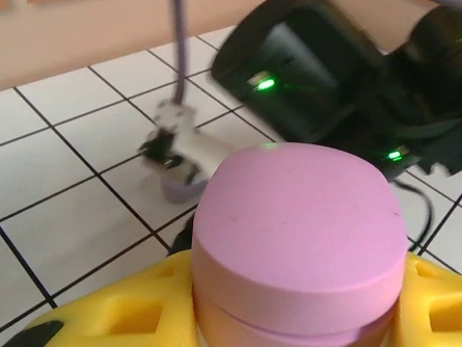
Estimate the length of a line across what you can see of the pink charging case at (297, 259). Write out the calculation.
Actual size: about 3.5 cm
Endpoints: (192, 259), (404, 259)
Size in pixels = 404 - 192 = 212 px
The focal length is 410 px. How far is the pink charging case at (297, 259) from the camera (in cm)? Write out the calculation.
Depth = focal length * actual size / size in pixels = 410 * 3.5 / 212 = 6.8 cm
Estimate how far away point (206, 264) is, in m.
0.07
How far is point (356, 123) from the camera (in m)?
0.22
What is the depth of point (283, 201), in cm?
7.5
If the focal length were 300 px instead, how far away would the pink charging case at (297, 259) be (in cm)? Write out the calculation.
Depth = focal length * actual size / size in pixels = 300 * 3.5 / 212 = 5.0 cm
